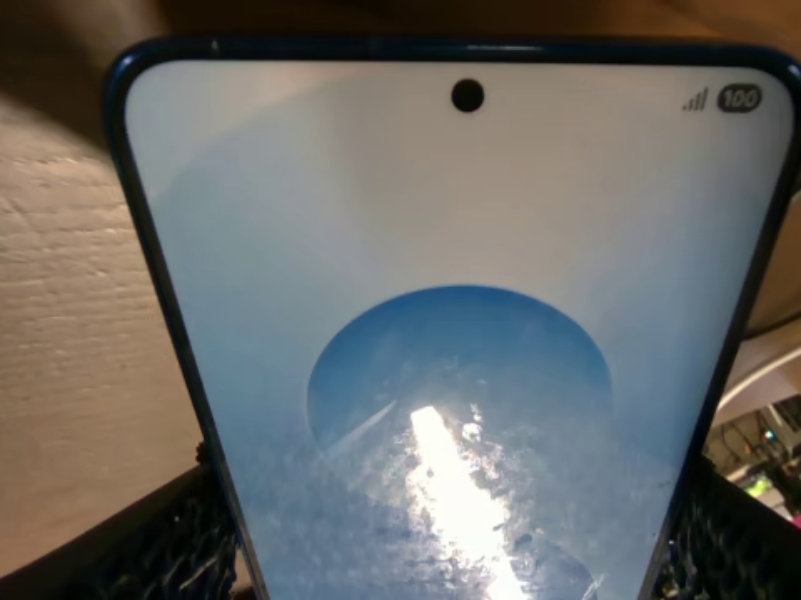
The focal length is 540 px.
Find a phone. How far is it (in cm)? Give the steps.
Position in the image: (459, 222)
Opposite edges: (167, 319), (745, 319)
Apparent span = 745 − 167 = 578 px
Actual span ≈ 7.4 cm
Distance = focal length × actual span / apparent span = 540 × 7.4 / 578 = 6.9 cm
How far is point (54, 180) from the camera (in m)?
0.080
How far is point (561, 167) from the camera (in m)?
0.060
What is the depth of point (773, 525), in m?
0.070
